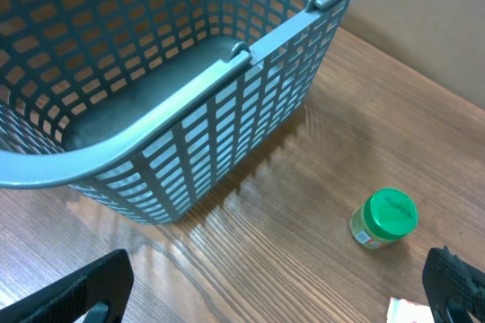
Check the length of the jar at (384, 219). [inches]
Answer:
~3.9 inches.
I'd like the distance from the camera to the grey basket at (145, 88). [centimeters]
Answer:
~50.5 centimeters.
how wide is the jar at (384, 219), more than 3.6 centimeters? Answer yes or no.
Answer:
Yes.
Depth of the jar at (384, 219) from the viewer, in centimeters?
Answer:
~37.4 centimeters.
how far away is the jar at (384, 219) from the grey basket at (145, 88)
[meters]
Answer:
~0.440 meters.
